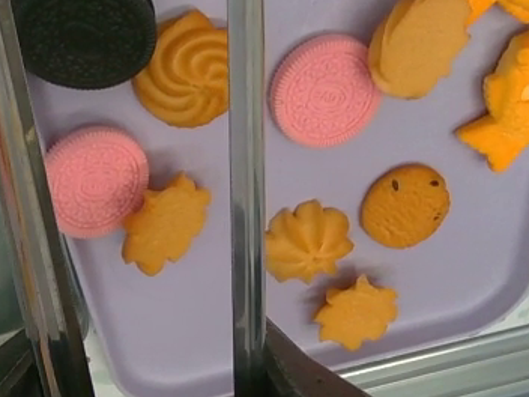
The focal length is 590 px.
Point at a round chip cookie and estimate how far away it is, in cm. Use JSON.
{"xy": [405, 209], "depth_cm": 26.1}
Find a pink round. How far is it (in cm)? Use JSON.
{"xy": [323, 95], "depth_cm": 22.3}
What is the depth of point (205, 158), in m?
0.236
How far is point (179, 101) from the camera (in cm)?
20.7
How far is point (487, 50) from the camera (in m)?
0.232
